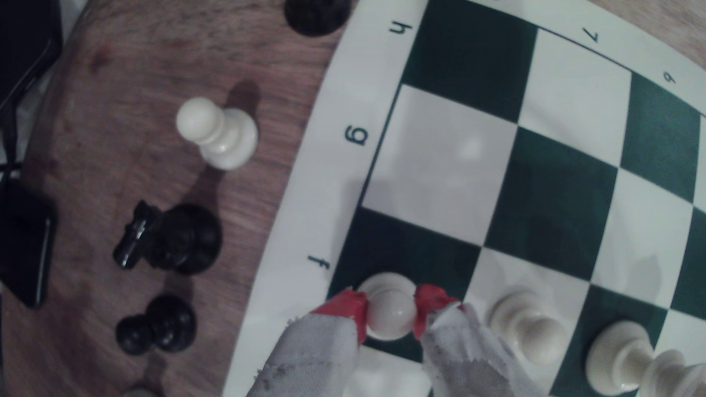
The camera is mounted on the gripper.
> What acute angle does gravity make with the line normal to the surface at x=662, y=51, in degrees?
Around 0°
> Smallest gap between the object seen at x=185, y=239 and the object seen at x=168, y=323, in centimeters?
Around 0.9 cm
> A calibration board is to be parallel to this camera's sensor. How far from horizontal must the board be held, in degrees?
Around 8°
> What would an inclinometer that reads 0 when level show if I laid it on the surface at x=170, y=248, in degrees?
Around 66°
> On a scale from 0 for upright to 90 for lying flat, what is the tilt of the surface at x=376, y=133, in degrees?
Around 89°
